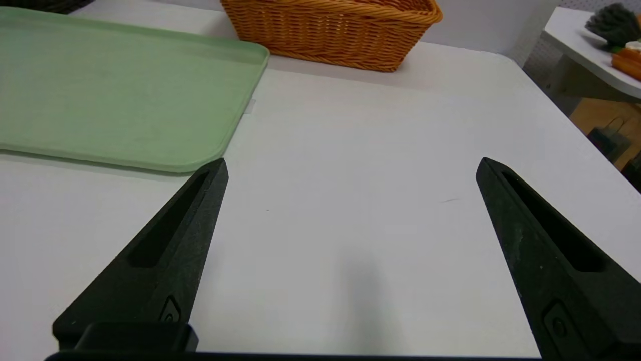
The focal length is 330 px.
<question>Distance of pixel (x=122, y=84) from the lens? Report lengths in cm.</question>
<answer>33.1cm</answer>
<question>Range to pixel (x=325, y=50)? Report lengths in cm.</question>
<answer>43.1cm</answer>
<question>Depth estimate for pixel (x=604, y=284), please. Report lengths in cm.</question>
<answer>6.9cm</answer>
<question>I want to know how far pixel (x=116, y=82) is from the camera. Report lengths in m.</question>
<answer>0.333m</answer>
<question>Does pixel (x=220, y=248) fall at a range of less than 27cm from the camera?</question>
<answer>yep</answer>
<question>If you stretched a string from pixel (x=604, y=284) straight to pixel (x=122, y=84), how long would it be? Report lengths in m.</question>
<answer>0.393m</answer>
